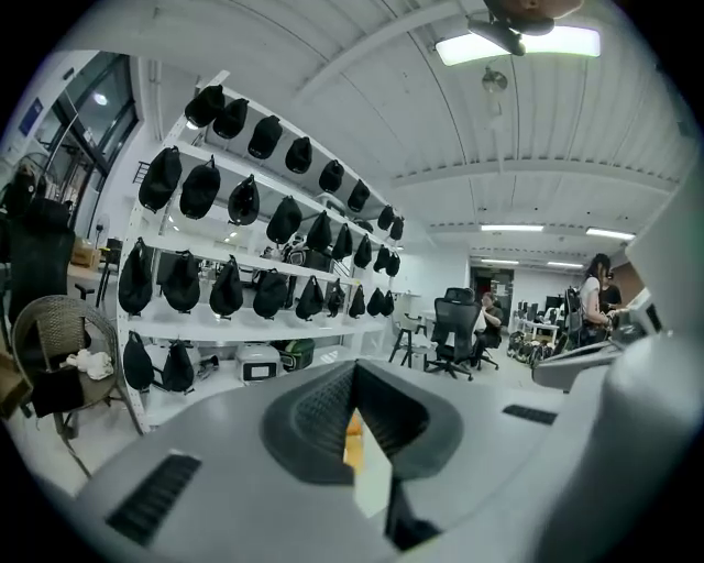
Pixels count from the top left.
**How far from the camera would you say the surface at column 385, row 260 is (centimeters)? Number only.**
147.8

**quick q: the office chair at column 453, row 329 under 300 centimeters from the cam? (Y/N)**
Y.

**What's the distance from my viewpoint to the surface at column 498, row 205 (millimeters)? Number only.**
2372

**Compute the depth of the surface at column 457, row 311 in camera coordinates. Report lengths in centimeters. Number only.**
164.1

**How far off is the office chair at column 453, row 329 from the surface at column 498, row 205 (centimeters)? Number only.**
265.5

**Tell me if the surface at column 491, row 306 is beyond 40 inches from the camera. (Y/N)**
Y.

